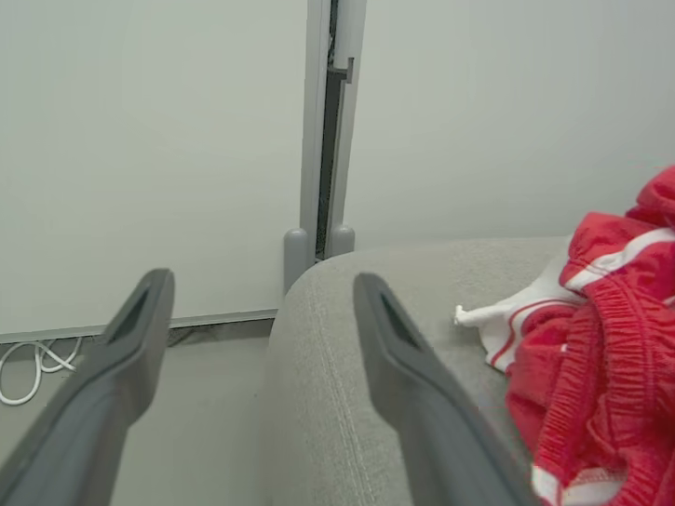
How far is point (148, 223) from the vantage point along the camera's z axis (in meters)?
0.678

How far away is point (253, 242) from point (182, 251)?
0.118 metres

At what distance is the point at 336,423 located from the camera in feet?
1.014

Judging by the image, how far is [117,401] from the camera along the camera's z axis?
69mm

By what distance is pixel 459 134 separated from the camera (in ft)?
2.446

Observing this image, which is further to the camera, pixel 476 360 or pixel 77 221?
pixel 77 221

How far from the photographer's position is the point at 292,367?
1.285ft

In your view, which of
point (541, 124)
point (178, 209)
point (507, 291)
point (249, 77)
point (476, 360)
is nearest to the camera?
point (476, 360)

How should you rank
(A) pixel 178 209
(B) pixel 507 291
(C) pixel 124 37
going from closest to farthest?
(B) pixel 507 291 → (C) pixel 124 37 → (A) pixel 178 209

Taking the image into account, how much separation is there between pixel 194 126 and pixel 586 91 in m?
0.602

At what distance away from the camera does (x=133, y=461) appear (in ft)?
2.023

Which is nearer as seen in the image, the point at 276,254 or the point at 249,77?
the point at 249,77

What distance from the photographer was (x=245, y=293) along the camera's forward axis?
2.614 feet

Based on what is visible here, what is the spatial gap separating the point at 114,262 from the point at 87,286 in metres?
0.067

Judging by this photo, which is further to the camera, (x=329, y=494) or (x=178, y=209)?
(x=178, y=209)

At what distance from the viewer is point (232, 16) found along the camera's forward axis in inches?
22.57

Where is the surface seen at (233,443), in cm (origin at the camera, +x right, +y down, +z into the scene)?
(-15.7, 28.9, 66.6)

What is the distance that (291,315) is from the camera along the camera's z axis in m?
0.447

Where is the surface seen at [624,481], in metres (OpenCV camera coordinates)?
(0.127, 0.102, 0.216)

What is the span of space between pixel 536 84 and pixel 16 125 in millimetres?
751

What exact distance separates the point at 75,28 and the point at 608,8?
28.70 inches

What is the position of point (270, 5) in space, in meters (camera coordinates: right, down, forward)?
(-0.086, -0.320, 0.580)

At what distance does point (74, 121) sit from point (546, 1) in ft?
2.197
